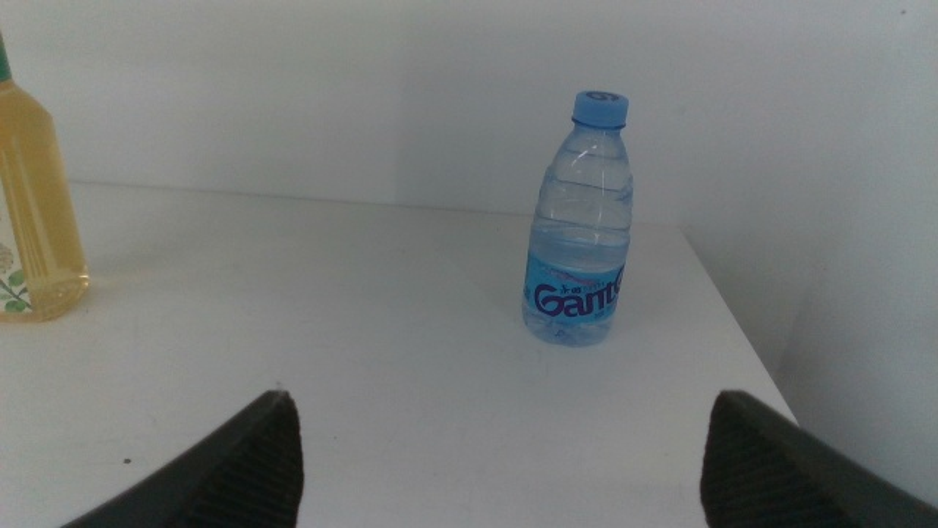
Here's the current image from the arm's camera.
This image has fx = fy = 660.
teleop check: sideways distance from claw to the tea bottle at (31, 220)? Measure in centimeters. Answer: left 26.8 cm
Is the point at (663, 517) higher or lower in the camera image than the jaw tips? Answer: lower
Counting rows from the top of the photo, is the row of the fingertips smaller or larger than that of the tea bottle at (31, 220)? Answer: larger
